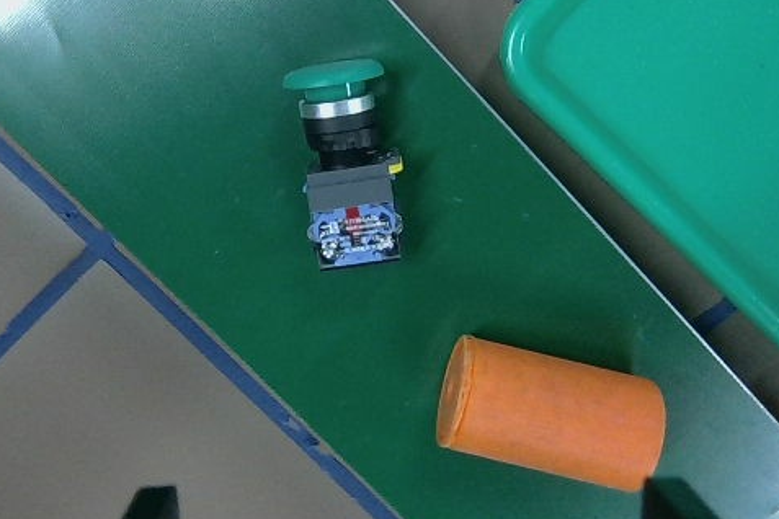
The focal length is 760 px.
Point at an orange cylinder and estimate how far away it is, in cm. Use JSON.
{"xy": [529, 408], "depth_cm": 30.0}
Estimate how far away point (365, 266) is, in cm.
31.8
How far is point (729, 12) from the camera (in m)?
0.353
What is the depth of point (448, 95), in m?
0.302
